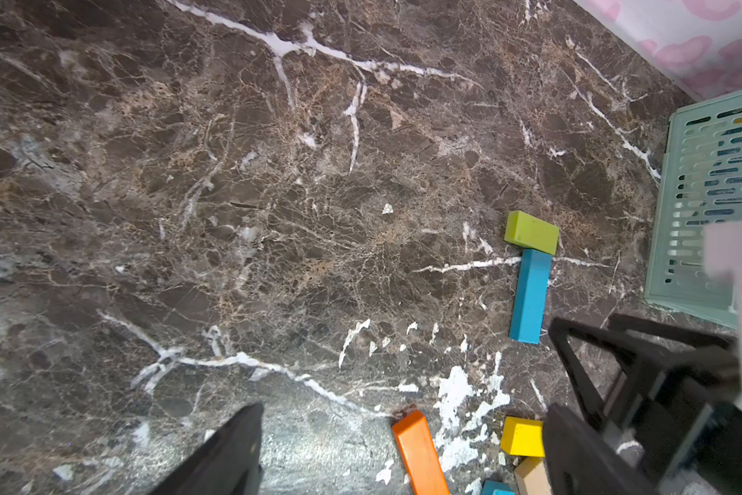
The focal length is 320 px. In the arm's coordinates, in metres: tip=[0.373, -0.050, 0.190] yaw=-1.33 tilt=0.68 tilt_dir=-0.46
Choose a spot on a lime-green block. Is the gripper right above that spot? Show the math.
Lime-green block: pixel (528, 233)
Spot straight below the gripper: (300, 318)
Error right in the image ≈ 0.222 m
Error up in the image ≈ 0.066 m
Image right, in the arm's axes = (cos(yaw), sin(yaw)) = (cos(-1.33), sin(-1.33)) = (0.238, -0.971)
Image up, in the arm's axes = (-sin(yaw), cos(yaw)) = (0.971, 0.238)
Move = error right × image right + error up × image up = 0.222 × (0.238, -0.971) + 0.066 × (0.971, 0.238) = (0.117, -0.200) m
Target = tip + move = (0.373, -0.050) + (0.117, -0.200) = (0.490, -0.250) m
Distance to move = √(0.117² + (-0.200)²) = 0.232 m
Lined up (within 0.02 m)? 0.232 ≥ 0.02, so no
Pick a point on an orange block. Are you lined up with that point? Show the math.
Orange block: pixel (413, 435)
Spot straight below the gripper: (300, 318)
Error right in the image ≈ 0.094 m
Error up in the image ≈ -0.102 m
Image right, in the arm's axes = (cos(yaw), sin(yaw)) = (cos(-1.33), sin(-1.33)) = (0.238, -0.971)
Image up, in the arm's axes = (-sin(yaw), cos(yaw)) = (0.971, 0.238)
Move = error right × image right + error up × image up = 0.094 × (0.238, -0.971) + (-0.102) × (0.971, 0.238) = (-0.077, -0.116) m
Target = tip + move = (0.373, -0.050) + (-0.077, -0.116) = (0.296, -0.166) m
Distance to move = √((-0.077)² + (-0.116)²) = 0.139 m
Lined up (within 0.02 m)? 0.139 ≥ 0.02, so no
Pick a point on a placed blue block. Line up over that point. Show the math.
Placed blue block: pixel (538, 261)
Spot straight below the gripper: (300, 318)
Error right in the image ≈ 0.237 m
Error up in the image ≈ 0.039 m
Image right, in the arm's axes = (cos(yaw), sin(yaw)) = (cos(-1.33), sin(-1.33)) = (0.238, -0.971)
Image up, in the arm's axes = (-sin(yaw), cos(yaw)) = (0.971, 0.238)
Move = error right × image right + error up × image up = 0.237 × (0.238, -0.971) + 0.039 × (0.971, 0.238) = (0.094, -0.221) m
Target = tip + move = (0.373, -0.050) + (0.094, -0.221) = (0.467, -0.271) m
Distance to move = √(0.094² + (-0.221)²) = 0.240 m
Lined up before moving (within 0.02 m)? 0.240 ≥ 0.02, so no
